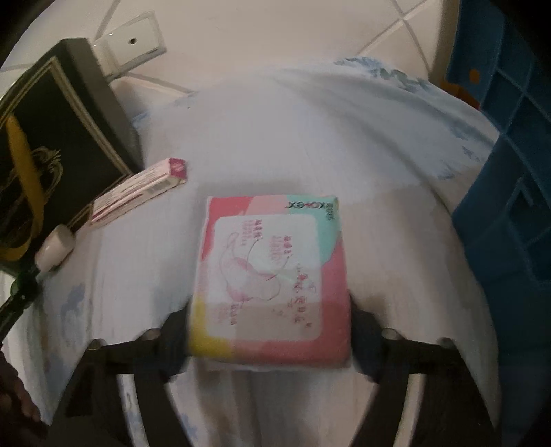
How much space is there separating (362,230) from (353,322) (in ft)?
0.24

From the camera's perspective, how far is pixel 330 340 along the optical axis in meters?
0.07

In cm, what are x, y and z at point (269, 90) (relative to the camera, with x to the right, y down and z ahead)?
(-0.2, -19.4, 23.9)

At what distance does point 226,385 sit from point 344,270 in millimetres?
96

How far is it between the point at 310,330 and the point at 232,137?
18.9 centimetres

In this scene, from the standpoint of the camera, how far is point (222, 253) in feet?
0.30

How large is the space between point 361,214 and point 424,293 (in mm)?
73

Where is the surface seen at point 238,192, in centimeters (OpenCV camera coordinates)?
(-2.5, -3.3, 16.2)

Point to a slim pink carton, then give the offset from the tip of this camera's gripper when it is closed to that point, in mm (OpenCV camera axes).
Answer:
[138,193], offset (-120, -74, 33)

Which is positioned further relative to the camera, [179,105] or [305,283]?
[179,105]

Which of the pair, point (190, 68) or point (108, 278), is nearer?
point (108, 278)

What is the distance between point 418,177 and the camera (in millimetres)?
151

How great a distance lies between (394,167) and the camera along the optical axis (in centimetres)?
15.8

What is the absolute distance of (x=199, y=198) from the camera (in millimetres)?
164

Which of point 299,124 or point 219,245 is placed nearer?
point 219,245

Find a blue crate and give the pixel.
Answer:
(510,172)

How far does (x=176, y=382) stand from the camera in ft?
0.34

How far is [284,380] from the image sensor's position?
10.1 cm

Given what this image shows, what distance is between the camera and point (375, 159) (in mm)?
164

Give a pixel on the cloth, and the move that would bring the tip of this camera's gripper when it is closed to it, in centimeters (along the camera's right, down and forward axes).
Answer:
[276, 138], offset (0.4, -12.8, 5.8)
